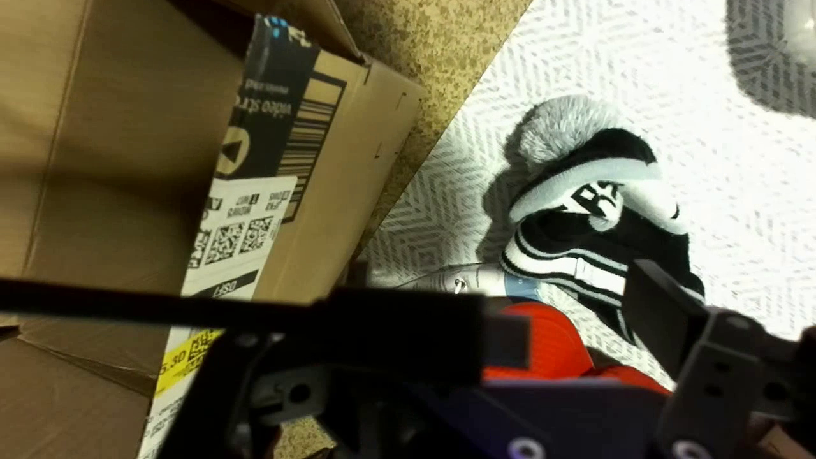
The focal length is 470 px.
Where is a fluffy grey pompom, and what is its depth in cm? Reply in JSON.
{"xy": [570, 116], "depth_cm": 35.8}
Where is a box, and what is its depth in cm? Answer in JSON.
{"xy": [120, 72], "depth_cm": 29.7}
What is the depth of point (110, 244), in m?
0.36
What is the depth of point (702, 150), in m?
0.39
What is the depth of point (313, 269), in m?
0.33
